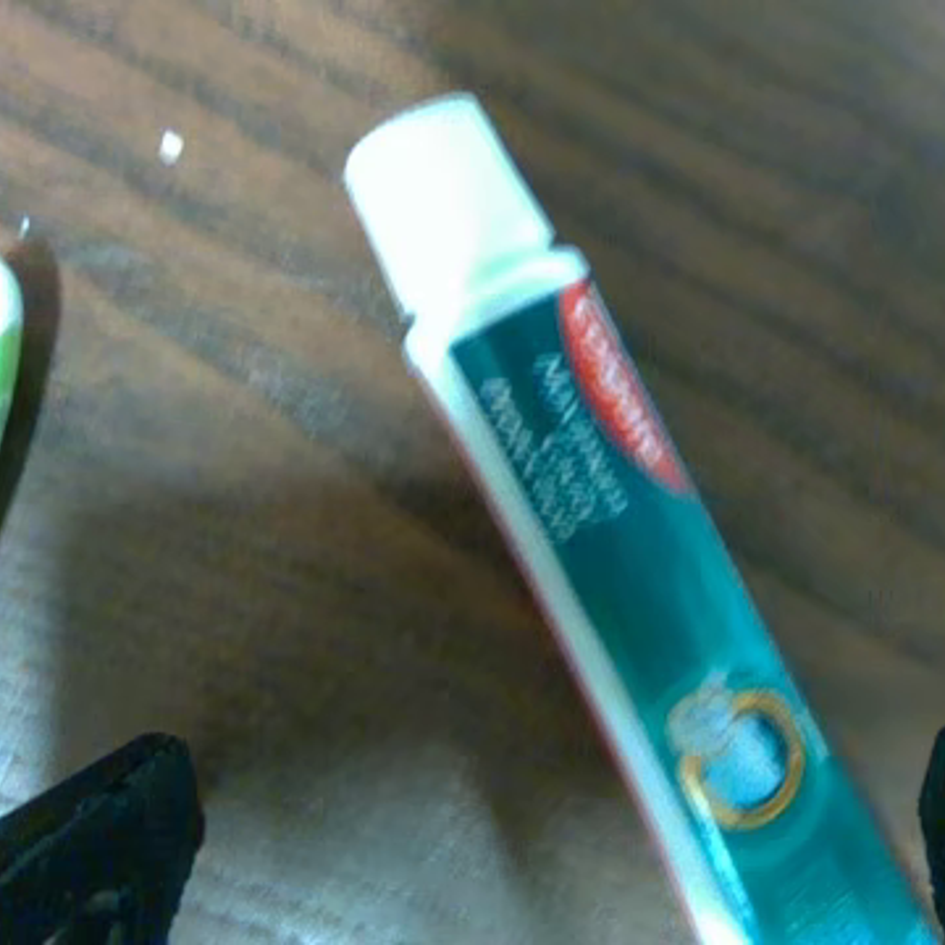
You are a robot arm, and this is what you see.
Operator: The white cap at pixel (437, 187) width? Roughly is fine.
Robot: 17 millimetres
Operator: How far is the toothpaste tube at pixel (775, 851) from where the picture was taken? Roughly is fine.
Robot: 95 millimetres
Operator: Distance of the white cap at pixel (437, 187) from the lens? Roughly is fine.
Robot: 88 millimetres
